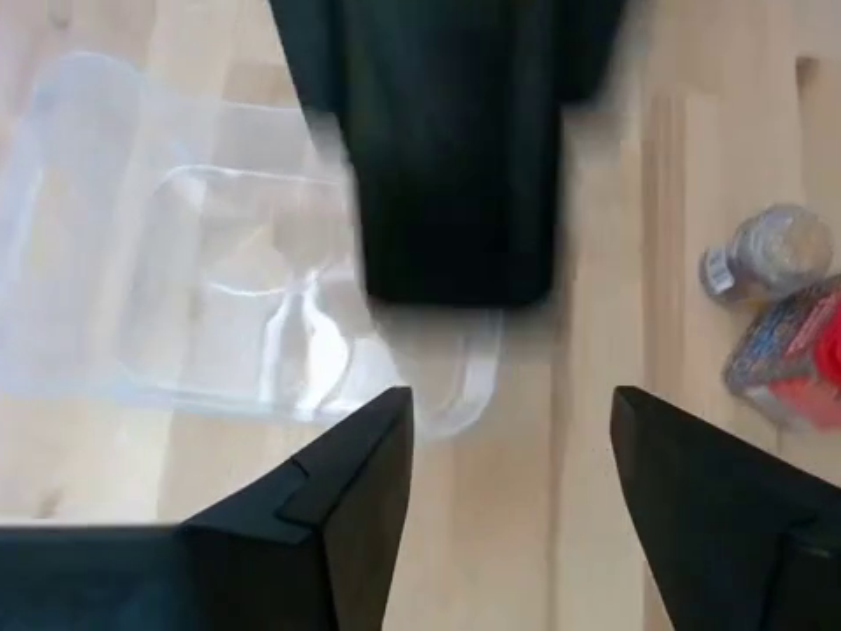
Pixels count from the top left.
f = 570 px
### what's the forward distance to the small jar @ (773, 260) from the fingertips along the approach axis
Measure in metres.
0.150 m

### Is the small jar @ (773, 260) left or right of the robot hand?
right

